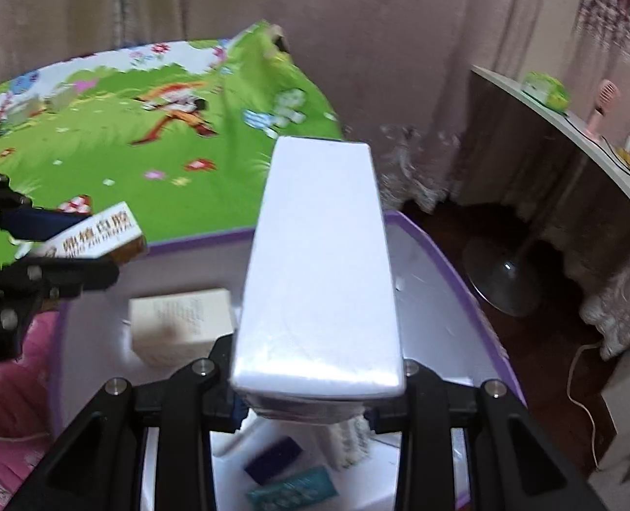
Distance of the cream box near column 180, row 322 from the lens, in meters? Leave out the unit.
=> 0.239
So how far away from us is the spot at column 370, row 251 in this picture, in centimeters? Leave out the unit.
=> 7.7
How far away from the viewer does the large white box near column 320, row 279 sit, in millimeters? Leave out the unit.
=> 72
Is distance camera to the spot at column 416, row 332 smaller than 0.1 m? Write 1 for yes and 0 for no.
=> 0
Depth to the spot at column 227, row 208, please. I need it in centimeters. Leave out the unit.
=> 25.7
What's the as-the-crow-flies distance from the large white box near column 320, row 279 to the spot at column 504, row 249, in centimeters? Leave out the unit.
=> 142.5
